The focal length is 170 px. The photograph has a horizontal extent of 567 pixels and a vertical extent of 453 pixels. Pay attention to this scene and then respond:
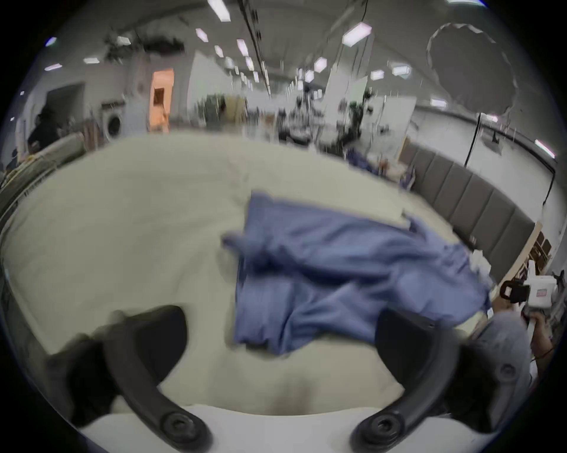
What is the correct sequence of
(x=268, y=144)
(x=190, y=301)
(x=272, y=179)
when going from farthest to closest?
(x=268, y=144) → (x=272, y=179) → (x=190, y=301)

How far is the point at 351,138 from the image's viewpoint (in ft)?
7.686

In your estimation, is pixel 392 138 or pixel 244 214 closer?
pixel 244 214

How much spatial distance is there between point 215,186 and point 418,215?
712 millimetres

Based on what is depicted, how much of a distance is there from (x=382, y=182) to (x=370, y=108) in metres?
1.975

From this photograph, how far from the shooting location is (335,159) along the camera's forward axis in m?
0.963

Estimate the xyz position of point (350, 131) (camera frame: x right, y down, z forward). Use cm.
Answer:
(109.4, -155.9, 230.8)

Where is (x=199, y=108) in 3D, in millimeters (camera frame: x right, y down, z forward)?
(-3132, -4428, 4735)

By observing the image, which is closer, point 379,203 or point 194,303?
point 194,303

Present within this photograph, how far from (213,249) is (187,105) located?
7.309m

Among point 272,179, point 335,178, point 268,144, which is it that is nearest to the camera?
point 272,179

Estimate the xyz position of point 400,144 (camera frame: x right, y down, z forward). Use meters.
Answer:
(1.966, -1.408, 2.159)

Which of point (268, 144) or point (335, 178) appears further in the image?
point (268, 144)

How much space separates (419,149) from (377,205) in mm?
942

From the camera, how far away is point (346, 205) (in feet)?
1.249

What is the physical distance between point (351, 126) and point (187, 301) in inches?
118.43

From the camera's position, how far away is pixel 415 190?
92.1 cm

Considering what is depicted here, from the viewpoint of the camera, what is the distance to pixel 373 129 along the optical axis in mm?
2094

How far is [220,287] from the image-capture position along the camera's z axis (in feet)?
0.475

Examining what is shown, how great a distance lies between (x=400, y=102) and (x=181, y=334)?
3.779 metres

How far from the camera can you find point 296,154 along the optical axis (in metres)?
0.740

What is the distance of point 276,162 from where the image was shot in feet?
1.742

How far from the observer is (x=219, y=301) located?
0.132m
